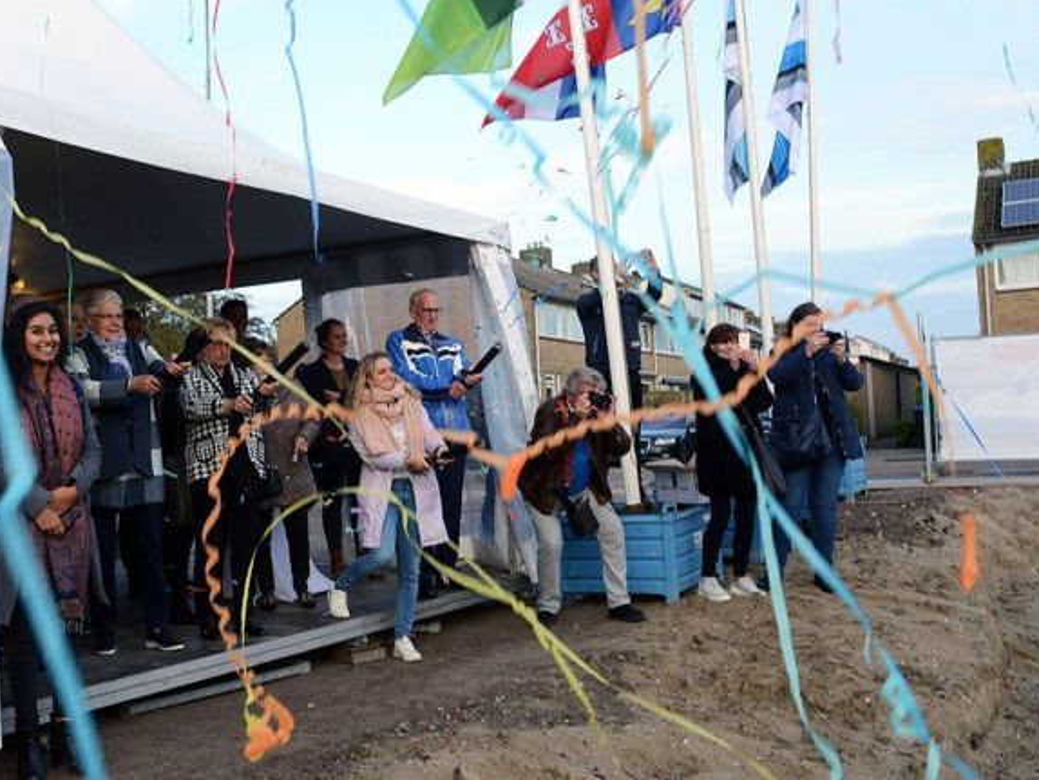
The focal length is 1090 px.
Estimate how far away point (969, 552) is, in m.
1.916
